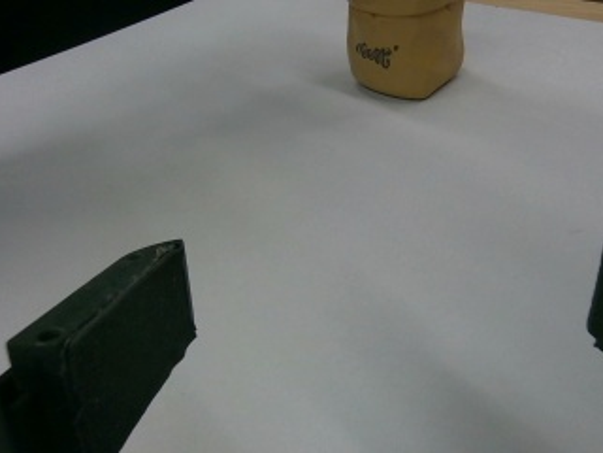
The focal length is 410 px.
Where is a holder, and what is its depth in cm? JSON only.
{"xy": [407, 48], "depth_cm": 26.3}
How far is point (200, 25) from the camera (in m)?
0.49
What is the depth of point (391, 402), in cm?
14.6
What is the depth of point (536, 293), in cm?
16.8
